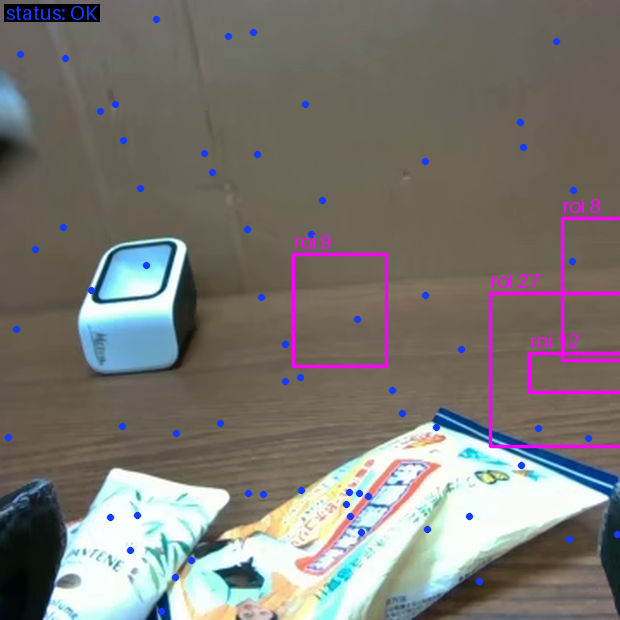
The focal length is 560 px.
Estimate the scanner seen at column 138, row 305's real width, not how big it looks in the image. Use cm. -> ~10.4 centimetres
